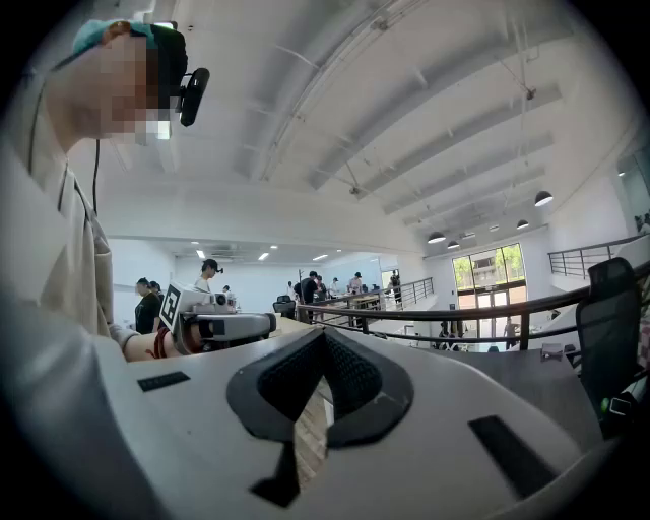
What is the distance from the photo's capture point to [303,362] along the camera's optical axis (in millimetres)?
83

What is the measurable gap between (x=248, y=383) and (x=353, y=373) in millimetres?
57

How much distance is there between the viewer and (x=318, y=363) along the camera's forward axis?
0.313 ft

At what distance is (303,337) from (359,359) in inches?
1.52

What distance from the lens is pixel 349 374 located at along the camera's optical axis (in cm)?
7.9

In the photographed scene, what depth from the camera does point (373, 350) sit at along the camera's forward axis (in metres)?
0.08

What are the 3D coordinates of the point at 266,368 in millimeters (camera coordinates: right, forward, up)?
(-28, 61, -53)

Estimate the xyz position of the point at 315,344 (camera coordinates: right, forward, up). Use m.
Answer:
(-0.007, 0.094, -0.058)

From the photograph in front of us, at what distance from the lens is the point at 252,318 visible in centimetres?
16.5

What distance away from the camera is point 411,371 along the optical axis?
0.06 metres

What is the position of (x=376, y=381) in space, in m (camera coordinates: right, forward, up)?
(0.025, 0.060, -0.060)

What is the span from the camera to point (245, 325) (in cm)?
16.1

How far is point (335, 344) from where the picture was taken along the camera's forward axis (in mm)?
93

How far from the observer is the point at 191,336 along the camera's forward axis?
6.06 inches

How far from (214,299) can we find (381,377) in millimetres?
263

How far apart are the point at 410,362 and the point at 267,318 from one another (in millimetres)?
157
